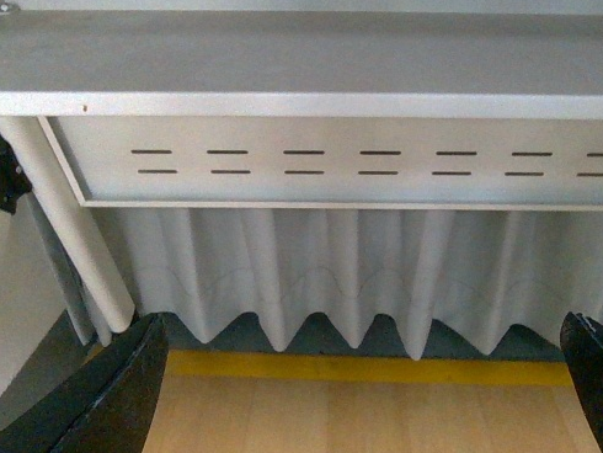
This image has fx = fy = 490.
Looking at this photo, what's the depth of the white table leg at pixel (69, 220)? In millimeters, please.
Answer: It's roughly 599 mm from the lens.
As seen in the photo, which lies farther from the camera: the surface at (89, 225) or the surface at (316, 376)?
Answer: The surface at (316, 376) lies farther out.
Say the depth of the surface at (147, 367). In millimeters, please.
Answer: About 91 mm.
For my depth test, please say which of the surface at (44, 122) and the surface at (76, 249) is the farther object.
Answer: The surface at (76, 249) is further away.
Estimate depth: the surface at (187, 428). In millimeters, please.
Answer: 753 mm, roughly.
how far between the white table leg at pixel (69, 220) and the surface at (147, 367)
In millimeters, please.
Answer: I get 569 mm.
